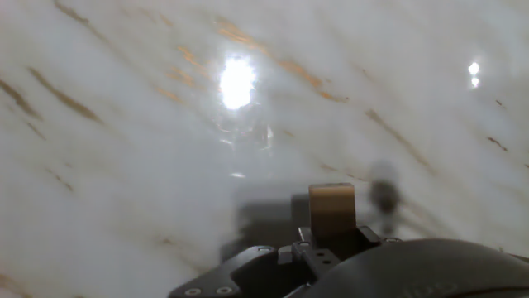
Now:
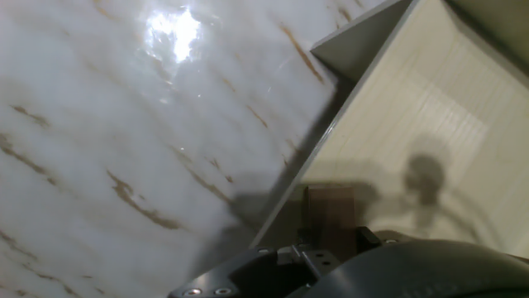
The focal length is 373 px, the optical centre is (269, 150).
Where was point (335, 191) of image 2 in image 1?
moved
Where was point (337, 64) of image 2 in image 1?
out of view
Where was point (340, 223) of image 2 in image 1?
moved
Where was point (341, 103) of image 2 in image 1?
out of view
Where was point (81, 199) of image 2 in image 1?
out of view
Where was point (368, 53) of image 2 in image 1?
out of view
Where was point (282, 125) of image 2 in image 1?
out of view
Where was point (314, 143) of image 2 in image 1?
out of view
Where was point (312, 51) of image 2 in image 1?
out of view
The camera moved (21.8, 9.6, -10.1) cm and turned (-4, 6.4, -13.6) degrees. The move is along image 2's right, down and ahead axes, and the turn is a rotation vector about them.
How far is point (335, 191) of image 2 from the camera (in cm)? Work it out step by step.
Match in image 1: it moved, so can't triangulate
Depth by eye ≈ 17.1 cm
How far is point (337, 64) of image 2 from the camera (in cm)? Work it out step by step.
Match in image 1: out of view, so can't triangulate
Depth by eye ≈ 46.0 cm
